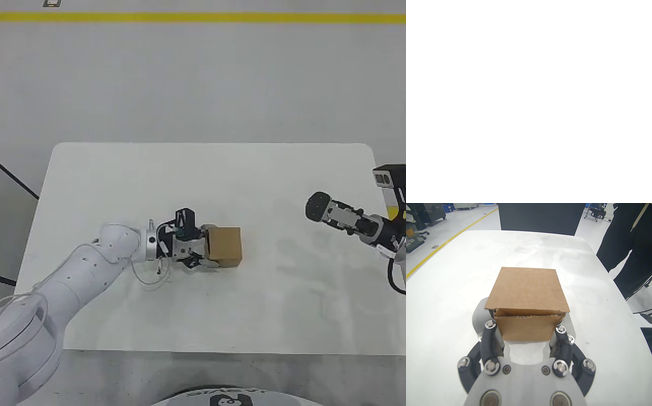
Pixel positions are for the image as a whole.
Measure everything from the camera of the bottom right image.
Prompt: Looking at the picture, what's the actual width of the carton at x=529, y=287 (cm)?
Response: Somewhere near 8.9cm.

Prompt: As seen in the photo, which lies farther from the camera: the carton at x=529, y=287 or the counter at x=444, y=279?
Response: The counter is the farther one.

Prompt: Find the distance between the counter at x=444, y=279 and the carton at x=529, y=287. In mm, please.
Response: I'd say 263mm.

